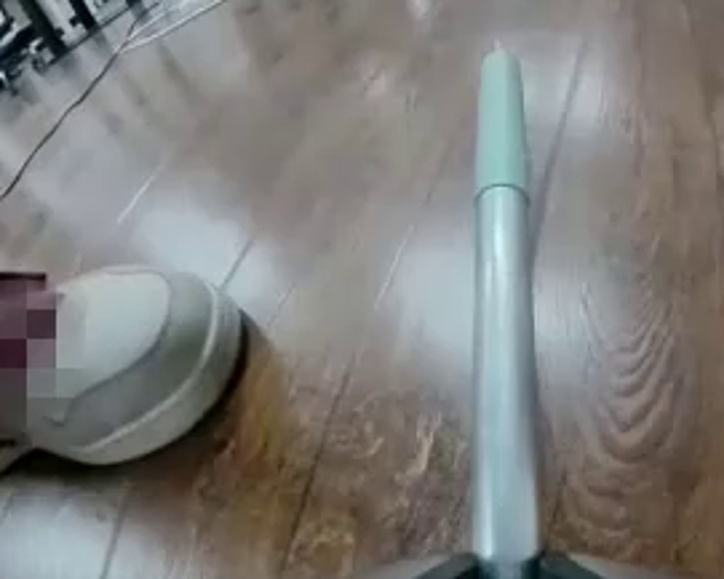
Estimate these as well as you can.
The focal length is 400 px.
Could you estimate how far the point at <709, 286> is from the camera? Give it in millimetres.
139 millimetres

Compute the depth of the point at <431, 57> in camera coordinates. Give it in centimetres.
34.6 centimetres

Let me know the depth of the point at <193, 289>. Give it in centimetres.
20.6 centimetres

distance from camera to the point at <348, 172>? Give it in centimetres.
27.5 centimetres

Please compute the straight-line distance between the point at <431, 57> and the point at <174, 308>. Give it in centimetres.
29.9 centimetres

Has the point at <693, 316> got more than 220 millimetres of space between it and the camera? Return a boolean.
False

